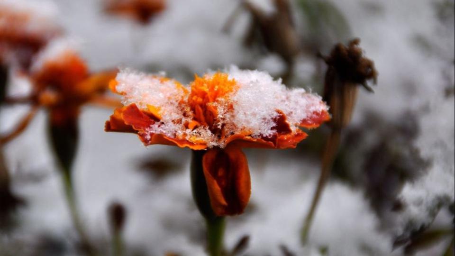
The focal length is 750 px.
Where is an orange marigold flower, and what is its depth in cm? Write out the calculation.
Position in the image: (217, 122)
Edge pixels: (116, 110), (327, 120)
Apparent span = √((327 − 116)² + (120 − 110)²) = 211 px
Actual span ≈ 4.2 cm
Distance = focal length × actual span / apparent span = 750 × 4.2 / 211 = 14.9 cm
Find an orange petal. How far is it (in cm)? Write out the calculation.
Position in the image: (141, 125)
Edge pixels: (112, 115), (204, 148)
Apparent span = √((204 − 112)² + (148 − 115)²) = 98 px
Actual span ≈ 1.9 cm
Distance = focal length × actual span / apparent span = 750 × 1.9 / 98 = 14.5 cm
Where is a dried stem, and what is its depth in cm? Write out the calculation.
Position in the image: (322, 178)
Edge pixels: (302, 243), (337, 129)
Apparent span = √((337 − 302)² + (243 − 129)²) = 119 px
Actual span ≈ 2.8 cm
Distance = focal length × actual span / apparent span = 750 × 2.8 / 119 = 17.6 cm
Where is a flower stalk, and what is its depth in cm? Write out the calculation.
Position in the image: (340, 107)
Edge pixels: (304, 243), (357, 39)
Apparent span = √((357 − 304)² + (243 − 39)²) = 211 px
Actual span ≈ 4.8 cm
Distance = focal length × actual span / apparent span = 750 × 4.8 / 211 = 17.1 cm
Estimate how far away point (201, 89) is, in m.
0.153
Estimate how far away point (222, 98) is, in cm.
15.1
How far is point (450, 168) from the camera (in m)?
0.183
